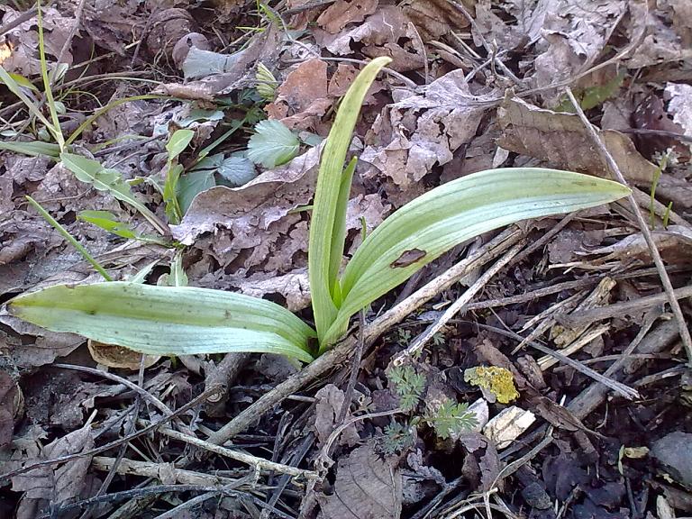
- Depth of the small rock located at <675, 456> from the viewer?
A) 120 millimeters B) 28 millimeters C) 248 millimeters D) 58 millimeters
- C)
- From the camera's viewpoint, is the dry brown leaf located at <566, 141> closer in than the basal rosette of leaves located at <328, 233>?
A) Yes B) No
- B)
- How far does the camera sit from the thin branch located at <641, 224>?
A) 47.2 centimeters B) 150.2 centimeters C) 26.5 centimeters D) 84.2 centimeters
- C)
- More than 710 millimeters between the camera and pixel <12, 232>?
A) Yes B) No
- B)
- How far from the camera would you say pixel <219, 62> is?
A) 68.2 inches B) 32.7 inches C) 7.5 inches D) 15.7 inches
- D)
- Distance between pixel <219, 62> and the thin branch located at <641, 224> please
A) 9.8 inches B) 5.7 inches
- A)
